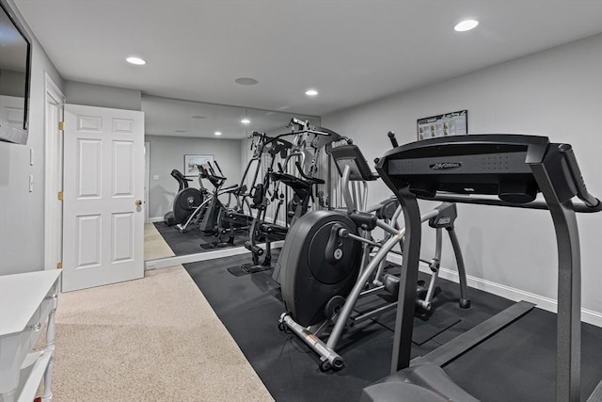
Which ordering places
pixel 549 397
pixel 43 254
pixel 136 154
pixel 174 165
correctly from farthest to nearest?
pixel 174 165, pixel 136 154, pixel 43 254, pixel 549 397

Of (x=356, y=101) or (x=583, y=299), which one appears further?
(x=356, y=101)

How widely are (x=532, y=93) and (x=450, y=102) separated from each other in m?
0.83

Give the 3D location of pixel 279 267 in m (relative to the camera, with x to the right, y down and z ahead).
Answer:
(-0.18, 0.57, 2.53)

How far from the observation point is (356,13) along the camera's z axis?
2.09m

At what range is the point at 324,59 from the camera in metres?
2.90

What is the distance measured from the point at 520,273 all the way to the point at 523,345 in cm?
100

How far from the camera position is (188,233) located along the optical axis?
516 cm

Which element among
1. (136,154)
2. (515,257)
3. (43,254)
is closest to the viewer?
(43,254)

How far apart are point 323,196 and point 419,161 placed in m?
4.00

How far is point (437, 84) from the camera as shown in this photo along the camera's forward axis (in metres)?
3.65

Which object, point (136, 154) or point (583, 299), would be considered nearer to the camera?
point (583, 299)

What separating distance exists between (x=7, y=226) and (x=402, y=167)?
2424 millimetres

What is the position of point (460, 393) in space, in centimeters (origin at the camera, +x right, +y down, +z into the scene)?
(63, 76, 117)

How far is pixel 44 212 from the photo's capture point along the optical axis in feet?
8.71

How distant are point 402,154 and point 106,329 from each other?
107 inches

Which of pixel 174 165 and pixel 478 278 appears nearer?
pixel 478 278

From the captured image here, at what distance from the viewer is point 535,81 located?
2838 mm

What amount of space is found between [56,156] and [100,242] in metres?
1.05

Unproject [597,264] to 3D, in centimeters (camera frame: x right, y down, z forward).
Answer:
(254, 54, 253)

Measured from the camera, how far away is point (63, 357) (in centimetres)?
210

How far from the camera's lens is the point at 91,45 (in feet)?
8.31

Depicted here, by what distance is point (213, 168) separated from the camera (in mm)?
4809
